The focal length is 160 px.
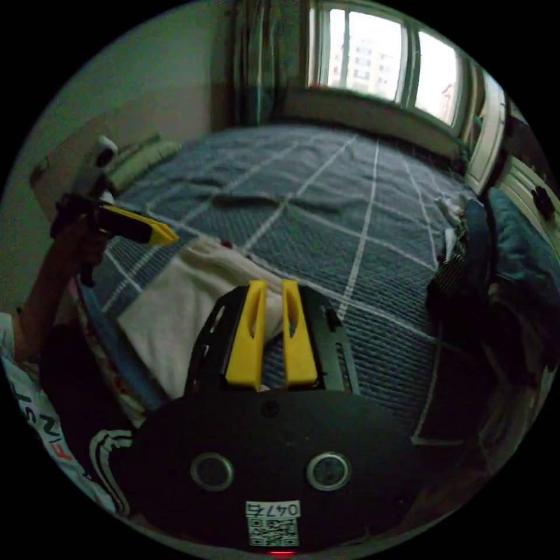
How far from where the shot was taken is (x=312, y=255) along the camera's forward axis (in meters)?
0.306

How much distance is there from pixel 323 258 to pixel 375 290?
0.366ft

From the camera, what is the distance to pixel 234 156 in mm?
596

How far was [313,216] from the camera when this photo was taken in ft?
1.187

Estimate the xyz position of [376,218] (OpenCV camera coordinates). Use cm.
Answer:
(25.6, -17.3, 36.7)

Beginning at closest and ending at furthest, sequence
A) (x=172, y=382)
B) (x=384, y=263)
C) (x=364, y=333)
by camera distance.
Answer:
(x=172, y=382) < (x=364, y=333) < (x=384, y=263)

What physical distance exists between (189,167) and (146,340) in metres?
0.740

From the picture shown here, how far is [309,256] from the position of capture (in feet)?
0.996

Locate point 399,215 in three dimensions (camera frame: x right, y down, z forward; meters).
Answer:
(0.350, -0.201, 0.379)

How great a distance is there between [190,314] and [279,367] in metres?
0.150

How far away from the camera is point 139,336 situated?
0.194 meters

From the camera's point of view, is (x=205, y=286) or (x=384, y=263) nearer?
(x=205, y=286)

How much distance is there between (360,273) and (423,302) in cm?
14.6

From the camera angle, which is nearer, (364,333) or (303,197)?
(364,333)

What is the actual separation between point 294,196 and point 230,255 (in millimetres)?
252

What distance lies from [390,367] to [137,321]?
40.1 cm

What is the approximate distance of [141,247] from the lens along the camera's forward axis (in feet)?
1.022

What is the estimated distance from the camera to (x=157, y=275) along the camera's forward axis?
274 millimetres

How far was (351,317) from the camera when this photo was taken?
0.785 ft

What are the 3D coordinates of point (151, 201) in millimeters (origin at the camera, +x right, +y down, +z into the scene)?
(-437, -286, 424)

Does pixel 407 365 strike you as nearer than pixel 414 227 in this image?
Yes

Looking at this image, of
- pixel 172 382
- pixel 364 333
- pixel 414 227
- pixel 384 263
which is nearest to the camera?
pixel 172 382

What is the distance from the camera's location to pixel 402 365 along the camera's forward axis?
7.61 inches
